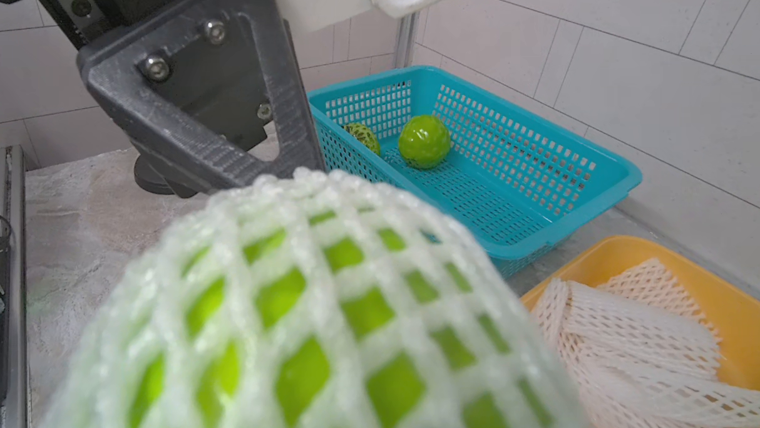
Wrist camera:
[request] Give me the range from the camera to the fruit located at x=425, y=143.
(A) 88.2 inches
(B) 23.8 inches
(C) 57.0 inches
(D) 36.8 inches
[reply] (B)
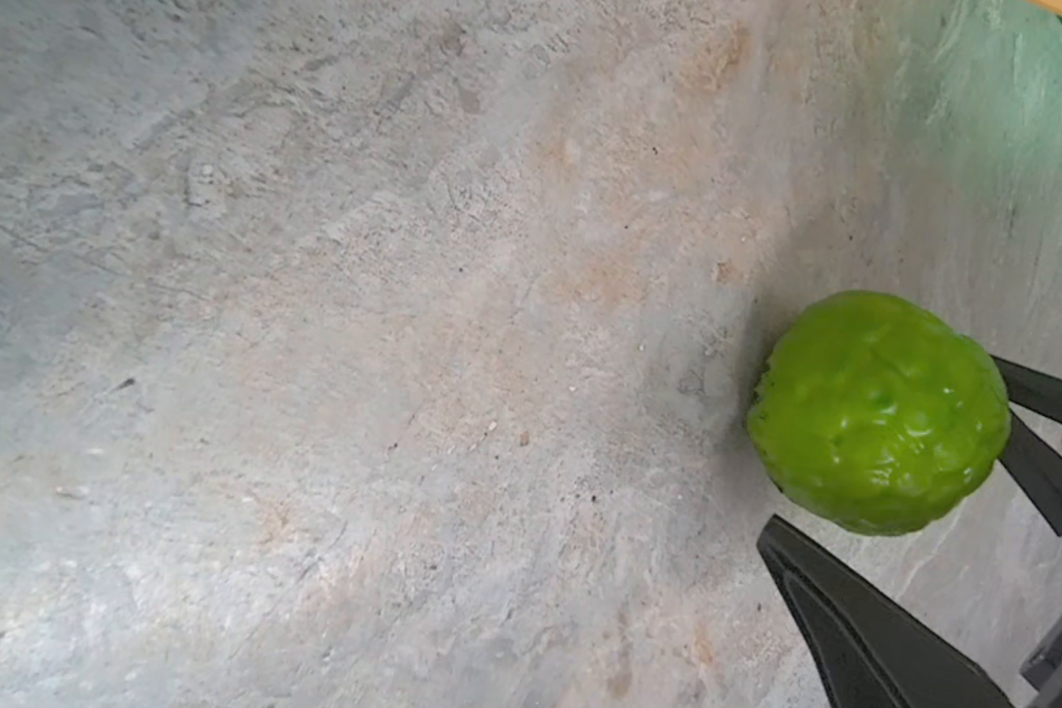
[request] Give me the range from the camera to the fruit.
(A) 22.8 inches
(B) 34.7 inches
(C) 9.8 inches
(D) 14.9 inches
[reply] (C)
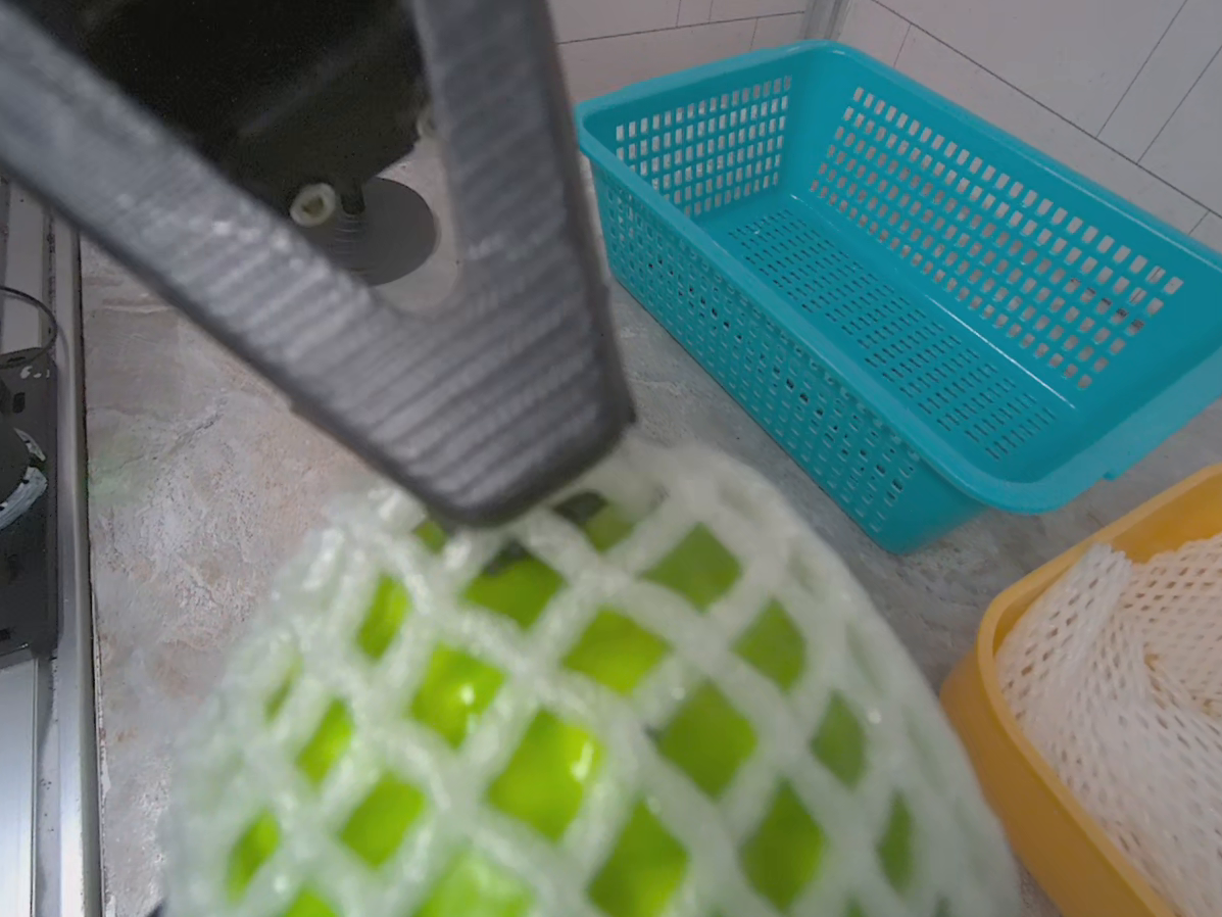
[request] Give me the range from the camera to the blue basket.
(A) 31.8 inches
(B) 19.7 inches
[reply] (B)
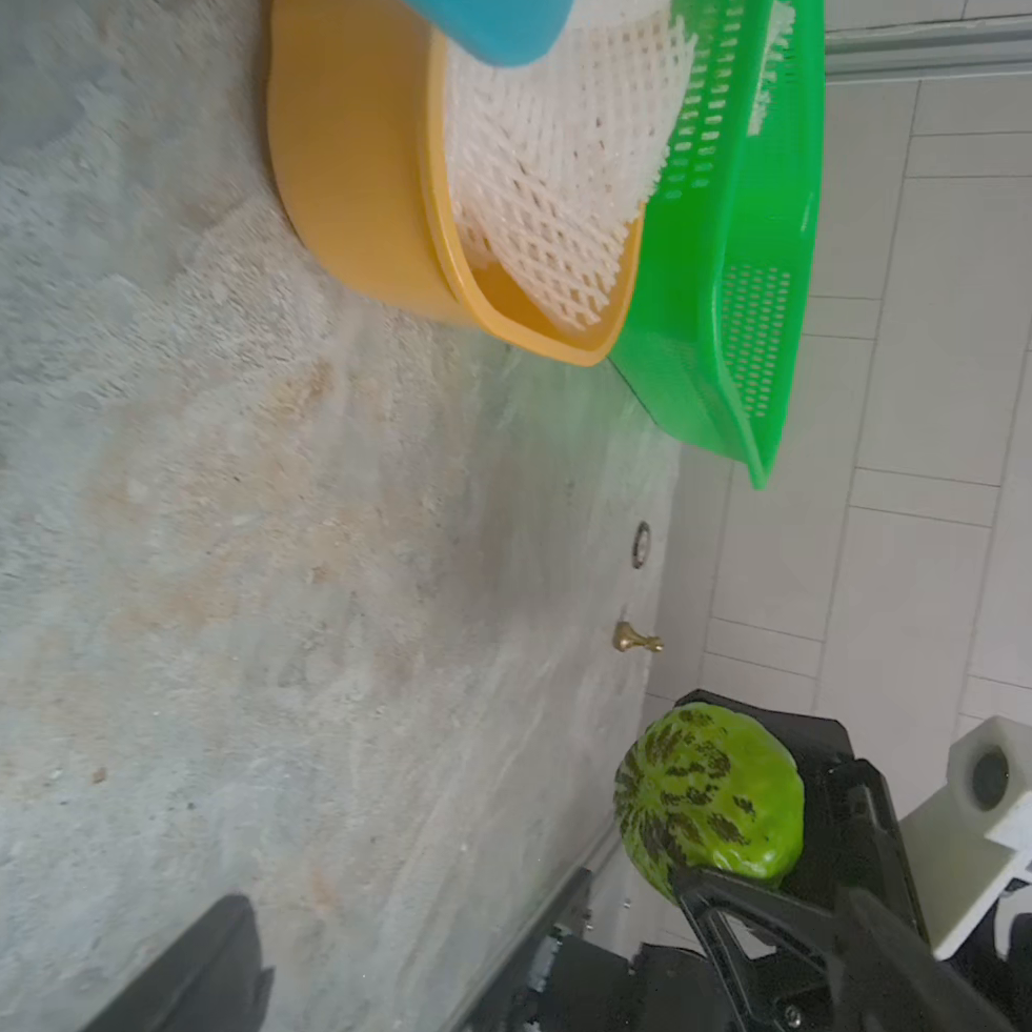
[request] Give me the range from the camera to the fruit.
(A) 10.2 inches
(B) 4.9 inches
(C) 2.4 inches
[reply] (A)
